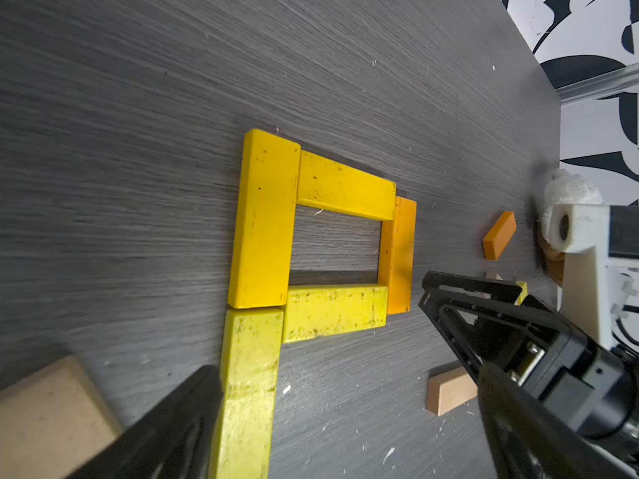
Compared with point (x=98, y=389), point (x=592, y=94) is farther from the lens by 0.450 m.
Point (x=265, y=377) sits 0.153 m from the camera.
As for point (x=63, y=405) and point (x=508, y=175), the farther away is point (x=508, y=175).
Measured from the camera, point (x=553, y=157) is 0.563 m away.
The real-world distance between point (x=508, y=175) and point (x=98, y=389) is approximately 0.505 m.
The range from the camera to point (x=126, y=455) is 0.064 m.
